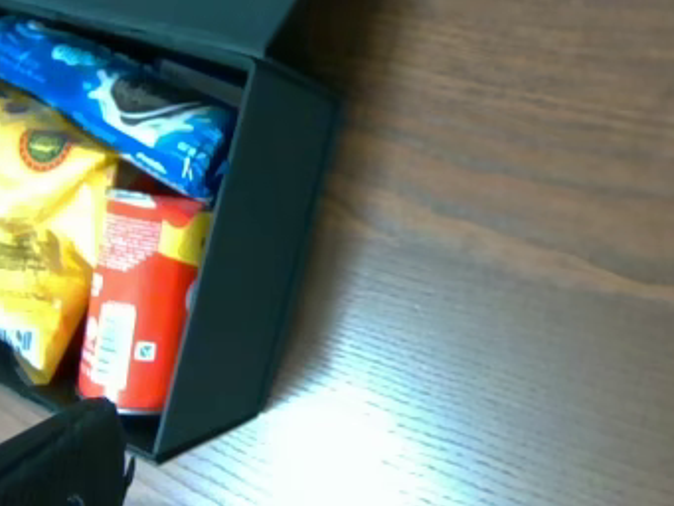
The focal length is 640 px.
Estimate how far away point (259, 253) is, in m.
0.300
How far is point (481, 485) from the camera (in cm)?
30.9
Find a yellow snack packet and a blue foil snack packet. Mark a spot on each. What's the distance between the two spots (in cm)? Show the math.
Yellow snack packet: at (32, 204), depth ≈ 31.1 cm
Blue foil snack packet: at (143, 115), depth ≈ 28.1 cm
Gap across the image ≈ 7.8 cm
Depth gap = 31.1 - 28.1 = 3.0 cm
Distance = sqrt(gap across the image^2 + depth gap^2) = sqrt(7.8^2 + 3.0^2) = 8.4 cm
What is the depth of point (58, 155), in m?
0.296
